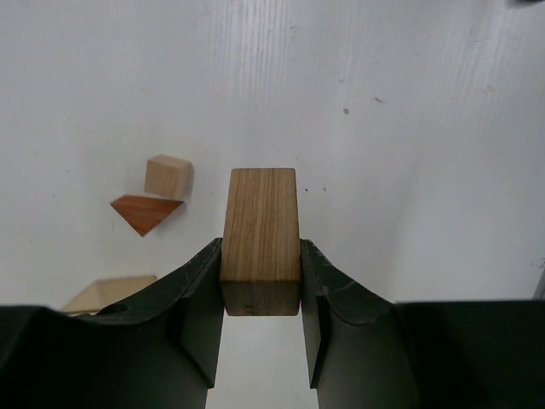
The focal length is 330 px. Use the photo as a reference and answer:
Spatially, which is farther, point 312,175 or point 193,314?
point 312,175

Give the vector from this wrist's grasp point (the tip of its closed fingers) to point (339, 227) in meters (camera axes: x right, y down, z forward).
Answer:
(0.067, 0.001, 0.167)

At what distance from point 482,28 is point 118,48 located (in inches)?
11.55

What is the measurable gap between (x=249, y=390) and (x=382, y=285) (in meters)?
0.206

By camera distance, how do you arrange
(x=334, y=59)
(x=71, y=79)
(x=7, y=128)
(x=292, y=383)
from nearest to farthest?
1. (x=334, y=59)
2. (x=71, y=79)
3. (x=7, y=128)
4. (x=292, y=383)

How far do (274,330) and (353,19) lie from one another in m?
0.305

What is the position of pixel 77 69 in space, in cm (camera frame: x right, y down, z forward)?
(-17.4, -12.3, 28.9)

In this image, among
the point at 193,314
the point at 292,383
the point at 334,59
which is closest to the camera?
the point at 193,314

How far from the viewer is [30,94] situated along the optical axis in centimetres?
30.0

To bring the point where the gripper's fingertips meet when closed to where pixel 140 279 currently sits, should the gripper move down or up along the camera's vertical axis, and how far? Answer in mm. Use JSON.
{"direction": "down", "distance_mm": 58}

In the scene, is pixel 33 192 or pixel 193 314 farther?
pixel 33 192

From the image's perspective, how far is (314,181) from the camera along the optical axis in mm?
304

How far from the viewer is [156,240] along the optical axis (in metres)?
0.338

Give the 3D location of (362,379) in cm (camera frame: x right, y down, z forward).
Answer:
(1.4, 2.8, 5.4)

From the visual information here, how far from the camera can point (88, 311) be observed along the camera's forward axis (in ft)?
0.968

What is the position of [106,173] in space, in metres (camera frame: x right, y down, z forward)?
(-0.162, -0.035, 0.319)

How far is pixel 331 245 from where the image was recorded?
0.323m

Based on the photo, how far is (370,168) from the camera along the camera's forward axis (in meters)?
0.295

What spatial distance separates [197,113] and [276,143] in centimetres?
7.5

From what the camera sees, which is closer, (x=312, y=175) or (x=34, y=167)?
(x=312, y=175)

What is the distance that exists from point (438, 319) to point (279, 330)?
0.350 meters

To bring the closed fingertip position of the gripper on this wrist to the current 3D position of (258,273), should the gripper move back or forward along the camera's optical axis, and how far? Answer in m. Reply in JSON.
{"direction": "back", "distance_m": 0.033}

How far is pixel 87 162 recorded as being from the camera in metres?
0.317

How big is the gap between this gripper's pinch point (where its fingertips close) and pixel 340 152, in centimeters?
17.0

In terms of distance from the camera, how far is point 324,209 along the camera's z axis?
0.311m

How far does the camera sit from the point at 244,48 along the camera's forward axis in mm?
272

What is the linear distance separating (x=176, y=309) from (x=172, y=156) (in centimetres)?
25.4
